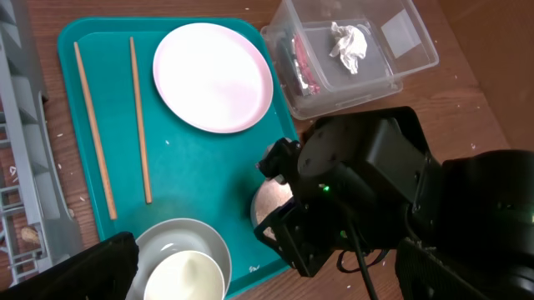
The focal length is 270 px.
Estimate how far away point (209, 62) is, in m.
0.432
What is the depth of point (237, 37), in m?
0.453
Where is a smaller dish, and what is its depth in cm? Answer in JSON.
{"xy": [186, 278], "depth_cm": 26.7}
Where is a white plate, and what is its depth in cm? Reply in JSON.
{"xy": [212, 72], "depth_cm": 43.0}
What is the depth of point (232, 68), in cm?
44.6
